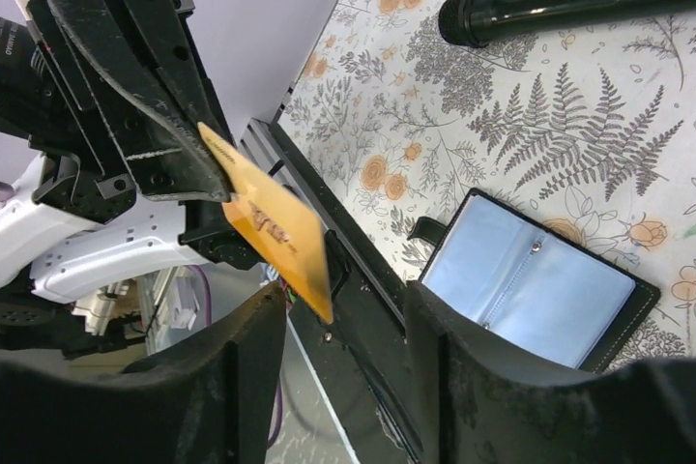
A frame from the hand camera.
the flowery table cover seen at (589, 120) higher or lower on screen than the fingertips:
higher
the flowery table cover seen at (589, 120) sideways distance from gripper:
17.2 cm to the right
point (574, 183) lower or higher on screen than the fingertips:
higher
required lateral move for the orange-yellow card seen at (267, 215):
left
